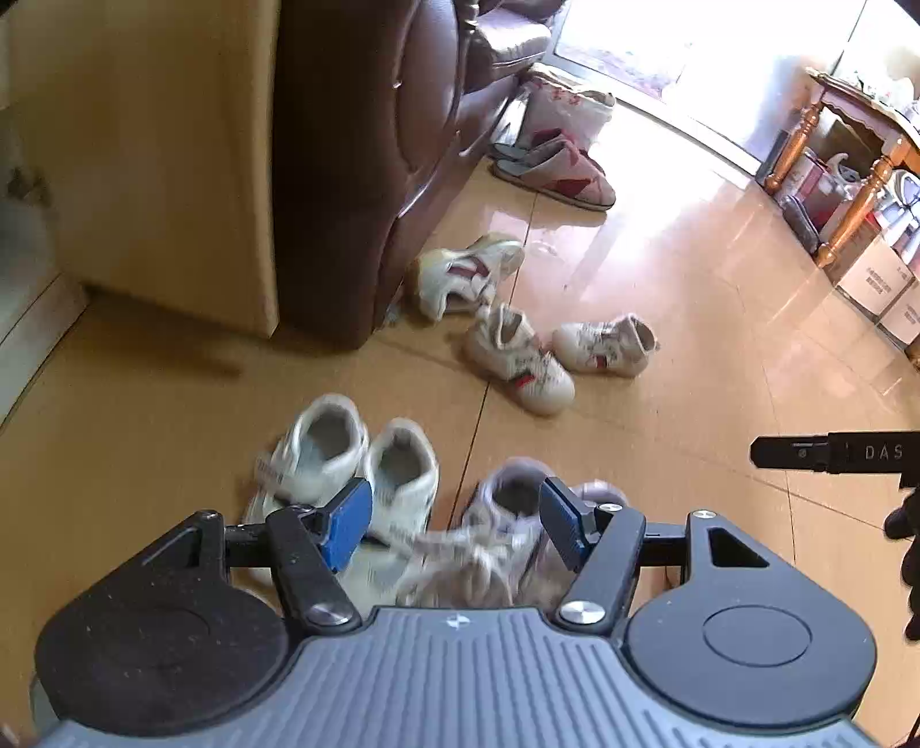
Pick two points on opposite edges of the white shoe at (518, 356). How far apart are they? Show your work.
True span: about 13.5 cm
Endpoints: (476, 318), (570, 403)
Apparent span = sqrt((570 - 476)^2 + (403 - 318)^2) = 127 px
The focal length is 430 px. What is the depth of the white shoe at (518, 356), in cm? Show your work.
Depth = focal length * true span / apparent span = 430 * 13.5 / 127 = 45.7 cm
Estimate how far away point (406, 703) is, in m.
0.042
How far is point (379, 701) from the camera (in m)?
0.042
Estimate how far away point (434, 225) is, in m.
0.568
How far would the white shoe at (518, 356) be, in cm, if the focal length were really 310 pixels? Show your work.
Depth = focal length * true span / apparent span = 310 * 13.5 / 127 = 33.0 cm
